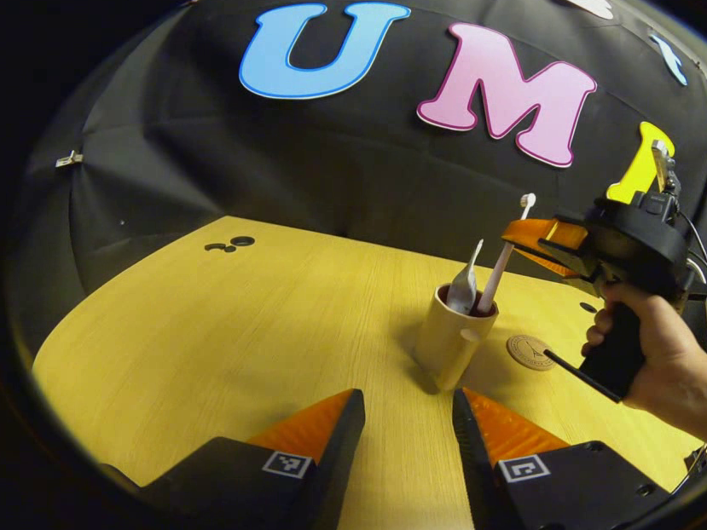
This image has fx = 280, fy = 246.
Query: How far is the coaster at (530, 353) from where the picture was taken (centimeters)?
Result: Maybe 32 cm.
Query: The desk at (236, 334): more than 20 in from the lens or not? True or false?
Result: False
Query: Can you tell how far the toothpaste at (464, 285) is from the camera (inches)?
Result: Maybe 10 in.
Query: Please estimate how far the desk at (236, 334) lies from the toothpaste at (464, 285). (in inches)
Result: Best guess: 11 in.
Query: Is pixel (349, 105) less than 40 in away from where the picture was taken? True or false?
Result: True
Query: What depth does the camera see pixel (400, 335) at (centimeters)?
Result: I'd say 34 cm.
